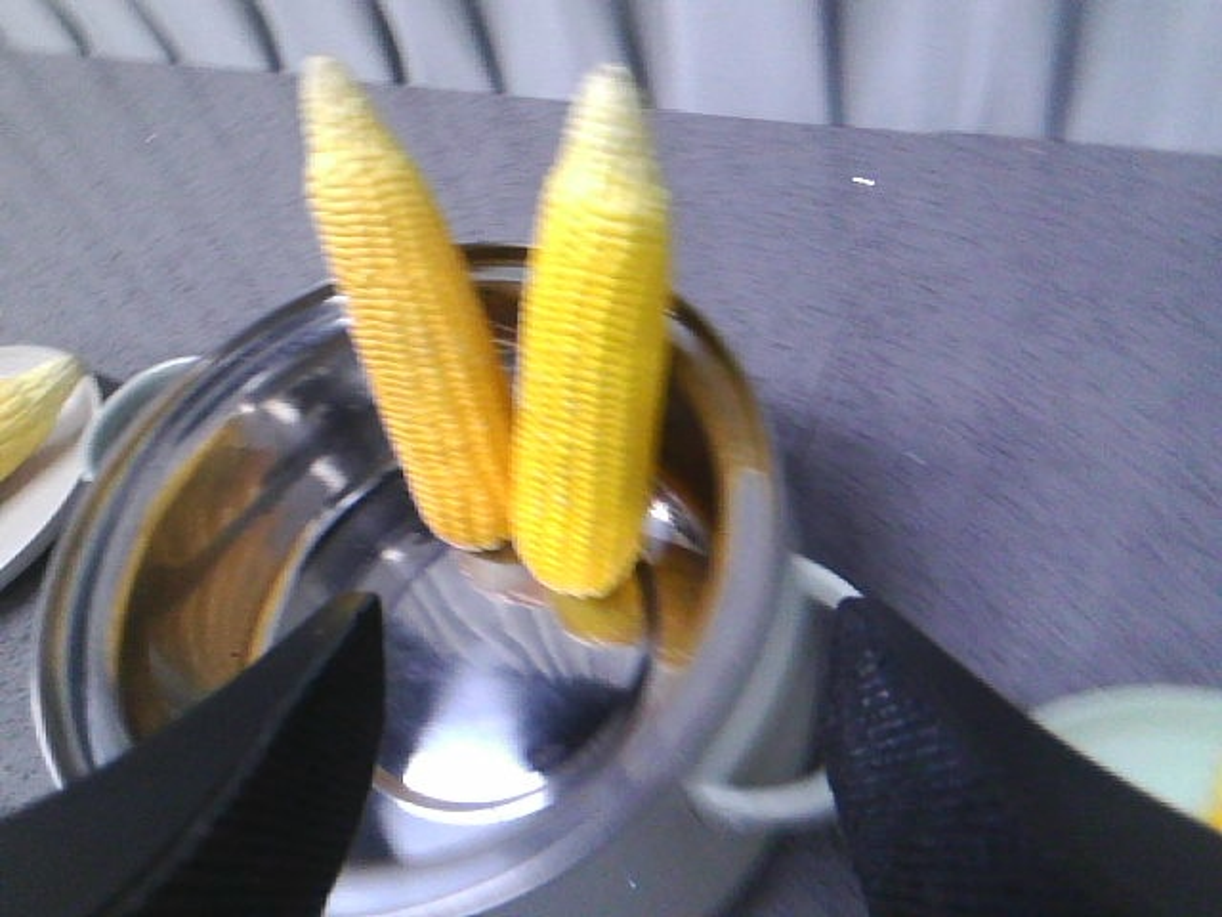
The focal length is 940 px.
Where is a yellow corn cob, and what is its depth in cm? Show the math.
Position in the image: (422, 333)
Edge pixels: (325, 59), (496, 546)
Span in the image = sqrt((496 - 325)^2 + (546 - 59)^2) = 516 px
Actual span ≈ 18.5 cm
Distance from the camera = focal length * actual span / span in the image = 940 * 18.5 / 516 = 33.7 cm
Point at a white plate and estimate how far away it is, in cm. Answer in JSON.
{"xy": [35, 495], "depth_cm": 50.8}
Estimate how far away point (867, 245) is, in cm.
52.6
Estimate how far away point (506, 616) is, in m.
0.380
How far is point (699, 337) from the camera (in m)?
0.329
